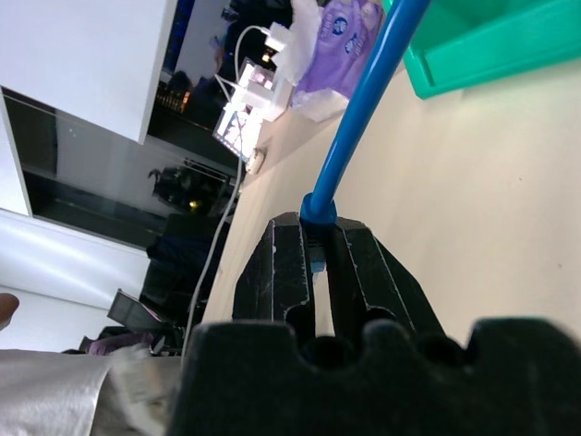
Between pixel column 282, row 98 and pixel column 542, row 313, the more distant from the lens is pixel column 282, row 98.
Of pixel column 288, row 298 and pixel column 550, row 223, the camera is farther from pixel column 550, row 223.
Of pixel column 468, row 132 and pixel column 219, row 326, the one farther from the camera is pixel column 468, row 132.
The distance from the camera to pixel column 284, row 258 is 3 inches.
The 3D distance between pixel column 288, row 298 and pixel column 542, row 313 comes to 5 inches.
